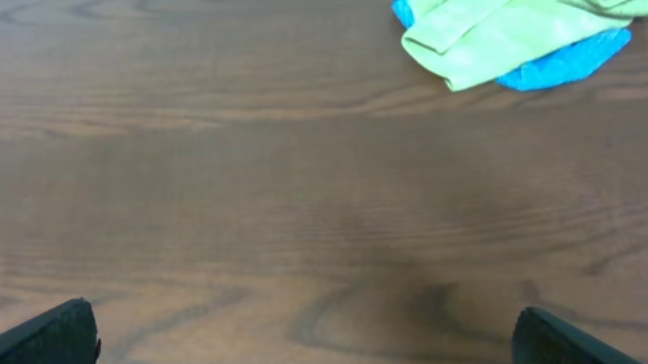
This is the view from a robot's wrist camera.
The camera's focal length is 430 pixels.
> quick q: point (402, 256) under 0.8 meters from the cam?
yes
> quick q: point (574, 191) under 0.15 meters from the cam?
no
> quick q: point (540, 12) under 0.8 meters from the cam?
yes
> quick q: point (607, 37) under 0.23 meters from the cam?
no
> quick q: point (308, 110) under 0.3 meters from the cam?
no
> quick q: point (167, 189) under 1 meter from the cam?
yes
